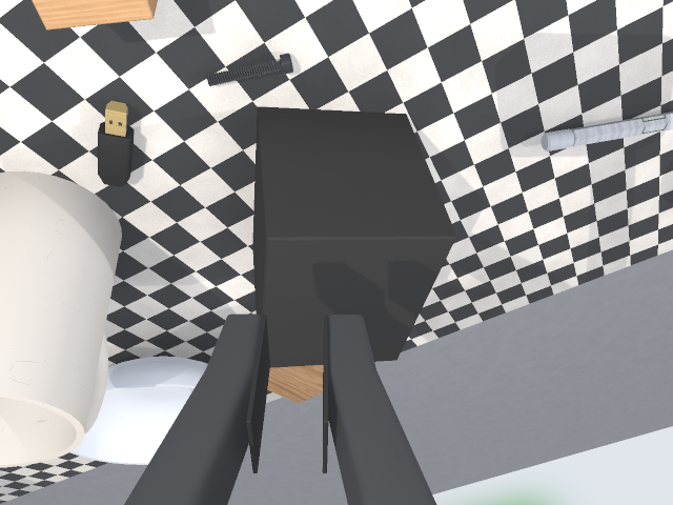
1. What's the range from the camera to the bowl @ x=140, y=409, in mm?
It's roughly 409 mm from the lens.
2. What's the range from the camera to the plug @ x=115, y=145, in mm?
It's roughly 211 mm from the lens.
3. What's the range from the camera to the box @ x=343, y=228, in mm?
It's roughly 174 mm from the lens.
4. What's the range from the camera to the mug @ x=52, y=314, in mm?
It's roughly 192 mm from the lens.
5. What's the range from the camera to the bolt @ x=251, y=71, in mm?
It's roughly 199 mm from the lens.
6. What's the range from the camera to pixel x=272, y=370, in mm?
It's roughly 307 mm from the lens.
